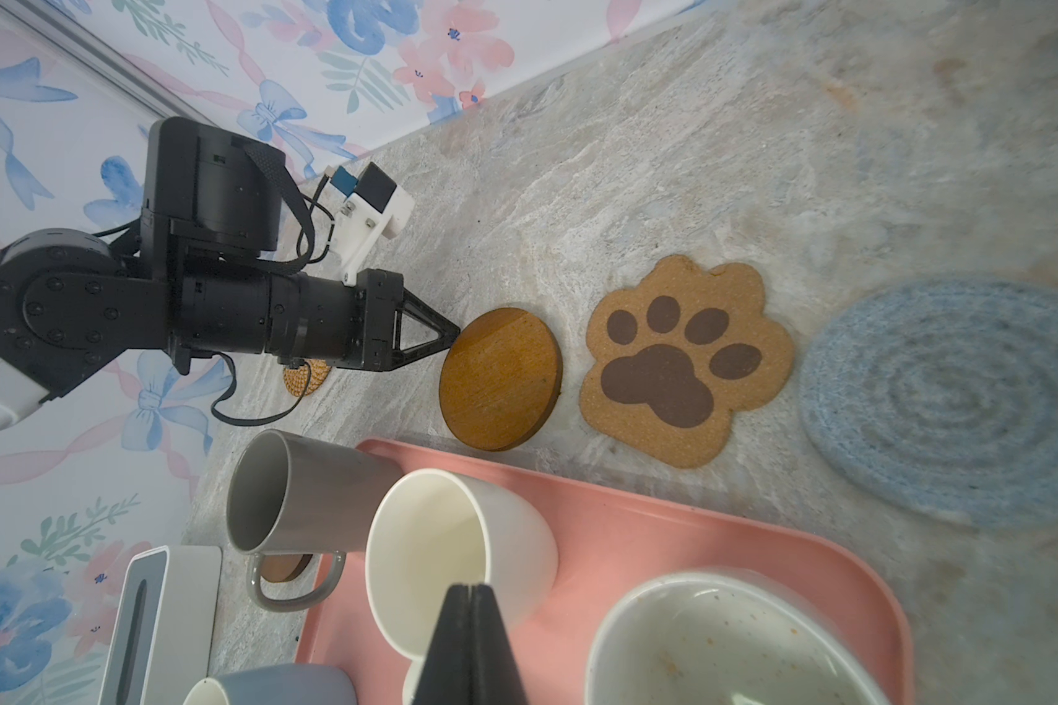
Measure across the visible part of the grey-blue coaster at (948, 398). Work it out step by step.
Physical size ≈ 10.3 cm
Opposite edges: (945, 278), (945, 519)
Size in pixels = 519 - 278 = 241 px
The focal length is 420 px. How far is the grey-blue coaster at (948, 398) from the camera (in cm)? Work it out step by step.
Depth = focal length × physical size / size in pixels = 420 × 10.3 / 241 = 18.0 cm
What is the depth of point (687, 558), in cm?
22.5
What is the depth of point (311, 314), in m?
0.286
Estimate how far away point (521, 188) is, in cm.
38.6
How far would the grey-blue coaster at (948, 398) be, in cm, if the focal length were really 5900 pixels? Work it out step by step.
Depth = focal length × physical size / size in pixels = 5900 × 10.3 / 241 = 252.2 cm
